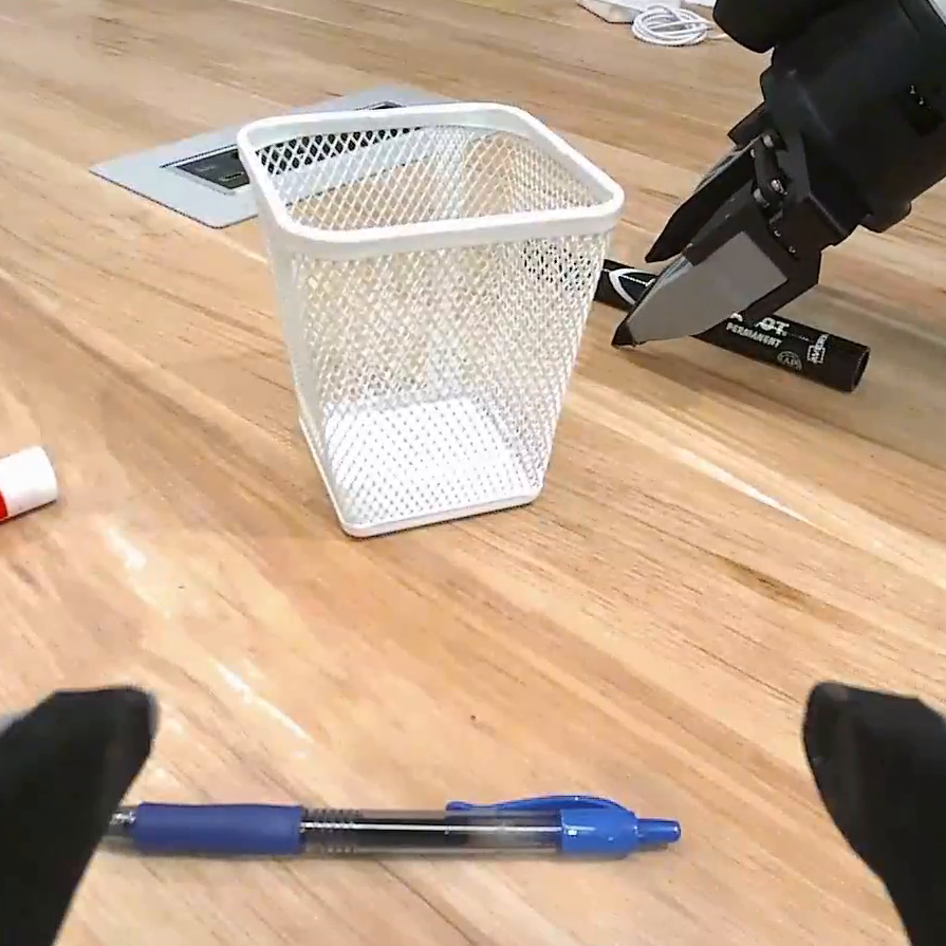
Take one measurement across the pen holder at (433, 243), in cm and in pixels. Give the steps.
Real span ≈ 13.5 cm
Opposite edges: (415, 106), (506, 505)
Apparent span = √((506 − 415)² + (505 − 106)²) = 409 px
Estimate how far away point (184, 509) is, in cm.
33.3
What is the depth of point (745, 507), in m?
0.352
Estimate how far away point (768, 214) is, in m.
0.361
